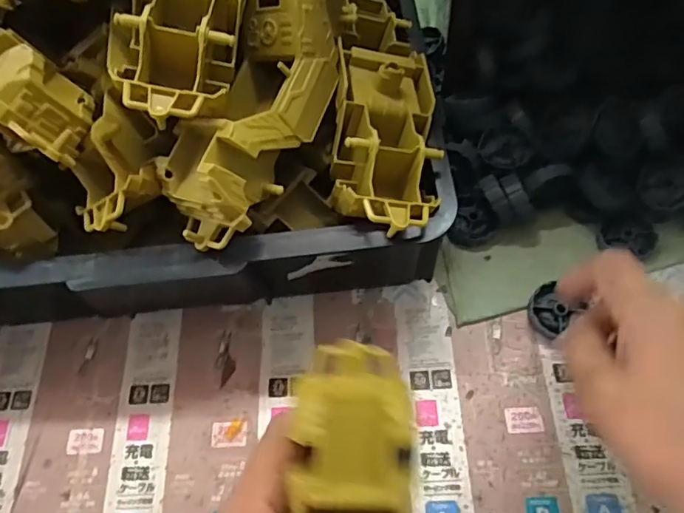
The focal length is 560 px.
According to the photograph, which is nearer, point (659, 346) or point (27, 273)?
point (659, 346)

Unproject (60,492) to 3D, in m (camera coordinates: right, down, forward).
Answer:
(-0.178, 0.149, 0.353)

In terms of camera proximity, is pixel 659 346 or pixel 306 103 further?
pixel 306 103

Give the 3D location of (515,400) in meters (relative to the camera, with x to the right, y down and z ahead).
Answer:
(0.113, 0.094, 0.366)

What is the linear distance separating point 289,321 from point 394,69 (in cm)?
18.5

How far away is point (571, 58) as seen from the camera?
1.345 ft

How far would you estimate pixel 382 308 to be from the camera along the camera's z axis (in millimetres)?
400

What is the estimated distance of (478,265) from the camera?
0.41 meters

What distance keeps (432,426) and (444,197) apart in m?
0.15

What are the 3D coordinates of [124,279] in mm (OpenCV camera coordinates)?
(-120, 13, 309)

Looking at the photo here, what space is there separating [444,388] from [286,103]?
0.686 ft

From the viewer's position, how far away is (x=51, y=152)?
0.894 ft

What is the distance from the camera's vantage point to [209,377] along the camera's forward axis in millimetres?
383

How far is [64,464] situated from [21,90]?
0.774ft

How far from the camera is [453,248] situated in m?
0.41

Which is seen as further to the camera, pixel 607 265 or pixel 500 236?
pixel 500 236

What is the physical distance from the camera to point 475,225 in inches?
16.32

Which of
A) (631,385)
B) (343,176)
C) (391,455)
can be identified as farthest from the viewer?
(343,176)

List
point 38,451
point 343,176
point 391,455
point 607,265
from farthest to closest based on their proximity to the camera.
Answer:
point 38,451, point 343,176, point 607,265, point 391,455

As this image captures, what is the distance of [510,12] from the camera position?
0.40m

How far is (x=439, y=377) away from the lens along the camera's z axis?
0.38 m

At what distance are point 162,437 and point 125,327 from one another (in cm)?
8.6

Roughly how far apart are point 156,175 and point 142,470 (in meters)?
0.19
